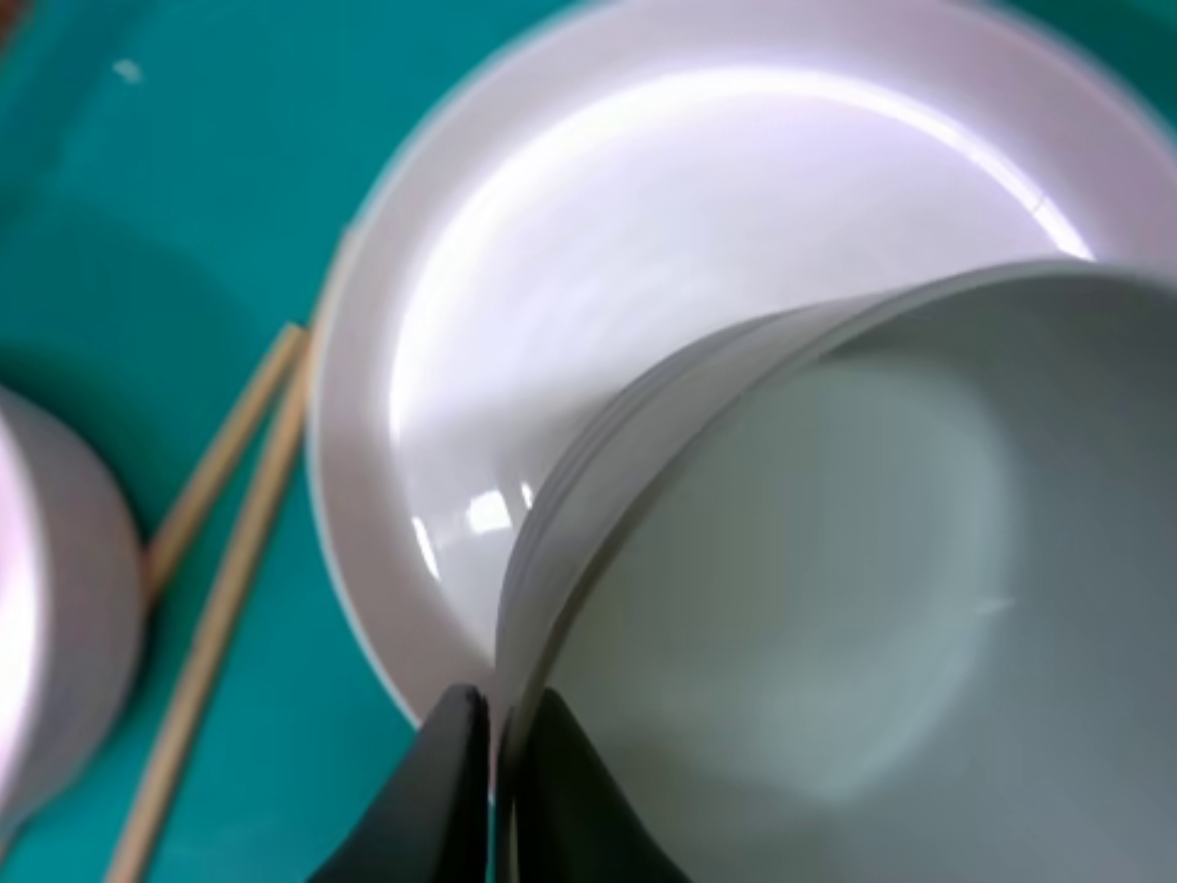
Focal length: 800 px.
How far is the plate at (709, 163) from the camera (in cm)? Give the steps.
True size: about 17.8 cm
Opposite edges: (311, 451), (1110, 81)
Apparent size = sqrt((1110 - 311)^2 + (451 - 81)^2) = 881 px
Depth = focal length * true size / apparent size = 800 * 17.8 / 881 = 16.2 cm
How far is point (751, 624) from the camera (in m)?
0.121
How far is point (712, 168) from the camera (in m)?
0.176
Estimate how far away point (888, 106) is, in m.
0.170
